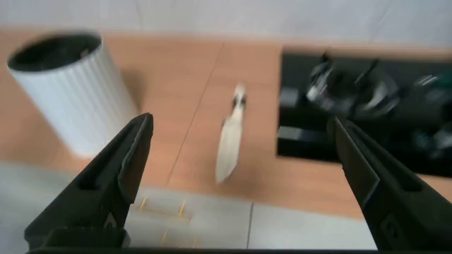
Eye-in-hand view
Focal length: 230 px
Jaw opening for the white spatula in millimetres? 39 mm
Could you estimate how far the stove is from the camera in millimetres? 486 mm
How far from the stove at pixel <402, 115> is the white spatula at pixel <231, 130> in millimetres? 369 mm
